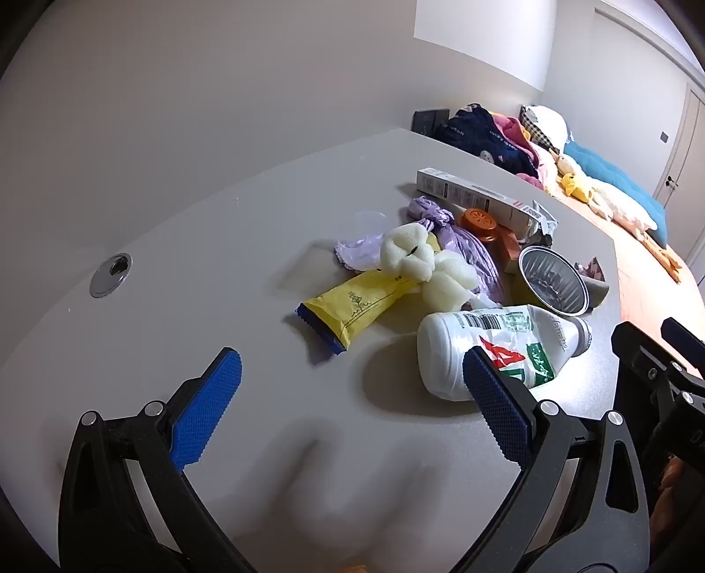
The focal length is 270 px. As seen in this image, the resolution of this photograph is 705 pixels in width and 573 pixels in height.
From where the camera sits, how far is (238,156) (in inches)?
12.16

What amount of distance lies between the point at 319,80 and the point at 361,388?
1.302 ft

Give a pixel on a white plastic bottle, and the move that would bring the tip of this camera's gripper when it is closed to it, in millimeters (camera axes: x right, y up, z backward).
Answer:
(498, 344), offset (90, -6, -19)

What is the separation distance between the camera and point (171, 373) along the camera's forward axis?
15.5 centimetres

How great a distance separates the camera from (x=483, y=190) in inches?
10.69

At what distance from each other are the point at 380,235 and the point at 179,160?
249mm

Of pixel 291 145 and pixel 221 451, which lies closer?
pixel 221 451

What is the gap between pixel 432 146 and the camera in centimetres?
46.1

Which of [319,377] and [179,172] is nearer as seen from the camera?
[319,377]

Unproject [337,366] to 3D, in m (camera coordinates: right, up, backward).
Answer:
(-0.012, -0.058, -0.174)

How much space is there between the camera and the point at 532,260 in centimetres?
22.4

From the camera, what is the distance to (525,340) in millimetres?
158

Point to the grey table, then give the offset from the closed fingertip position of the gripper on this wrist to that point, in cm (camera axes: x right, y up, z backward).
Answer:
[176,273], offset (-16.9, 4.0, -8.8)

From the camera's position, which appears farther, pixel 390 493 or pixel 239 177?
pixel 239 177

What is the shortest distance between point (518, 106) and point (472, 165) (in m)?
1.42

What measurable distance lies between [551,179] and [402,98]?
1149mm

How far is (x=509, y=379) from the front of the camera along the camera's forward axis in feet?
0.26

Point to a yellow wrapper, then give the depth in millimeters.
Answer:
(352, 309), 180 millimeters

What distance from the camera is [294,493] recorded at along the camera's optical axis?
0.377 feet

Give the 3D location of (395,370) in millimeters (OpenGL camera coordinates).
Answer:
(27, -61, -174)
